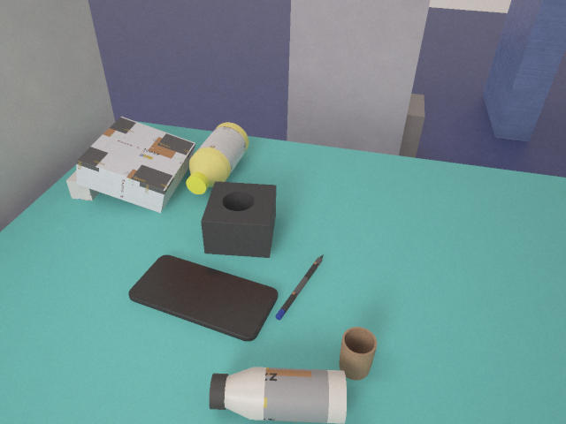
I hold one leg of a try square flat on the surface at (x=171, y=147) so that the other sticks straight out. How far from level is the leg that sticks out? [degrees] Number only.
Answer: 74
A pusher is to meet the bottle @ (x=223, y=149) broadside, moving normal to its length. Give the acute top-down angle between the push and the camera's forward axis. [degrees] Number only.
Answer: 75
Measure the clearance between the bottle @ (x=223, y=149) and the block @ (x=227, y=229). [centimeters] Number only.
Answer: 2
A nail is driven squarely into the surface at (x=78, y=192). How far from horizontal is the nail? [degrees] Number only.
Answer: 0
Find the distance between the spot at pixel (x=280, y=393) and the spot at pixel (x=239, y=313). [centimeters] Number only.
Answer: 13
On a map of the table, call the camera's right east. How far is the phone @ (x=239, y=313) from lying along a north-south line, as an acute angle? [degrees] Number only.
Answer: 69
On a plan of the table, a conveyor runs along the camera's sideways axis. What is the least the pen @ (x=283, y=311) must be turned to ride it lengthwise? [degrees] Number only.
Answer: 61
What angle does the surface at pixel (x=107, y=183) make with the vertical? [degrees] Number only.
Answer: 0
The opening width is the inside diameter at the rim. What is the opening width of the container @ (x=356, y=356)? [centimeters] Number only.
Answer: 3
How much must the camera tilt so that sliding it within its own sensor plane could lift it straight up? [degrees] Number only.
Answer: 38
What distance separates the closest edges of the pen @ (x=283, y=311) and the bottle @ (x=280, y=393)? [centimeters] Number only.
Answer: 8
